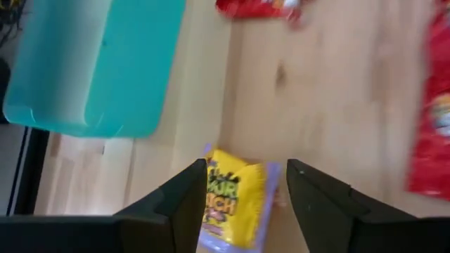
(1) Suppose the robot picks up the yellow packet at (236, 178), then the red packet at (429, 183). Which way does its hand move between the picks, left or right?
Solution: Right
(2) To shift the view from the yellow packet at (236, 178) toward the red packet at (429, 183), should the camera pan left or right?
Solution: Right
